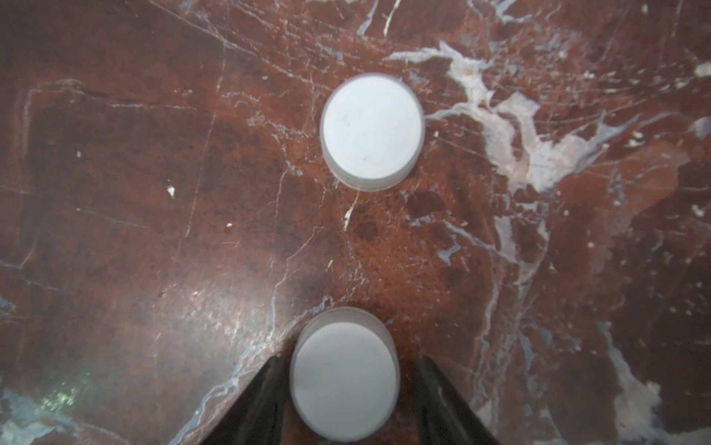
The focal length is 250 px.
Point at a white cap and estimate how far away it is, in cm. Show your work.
Pixel: (373, 116)
Edges: (320, 132), (424, 132)
Span in the image = 424 − 320 = 104 px
Real span ≈ 3.9 cm
Depth = focal length × real span ÷ span in the image = 250 × 3.9 ÷ 104 = 9.4 cm
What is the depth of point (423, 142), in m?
0.103
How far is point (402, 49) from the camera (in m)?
0.105
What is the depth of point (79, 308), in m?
0.105
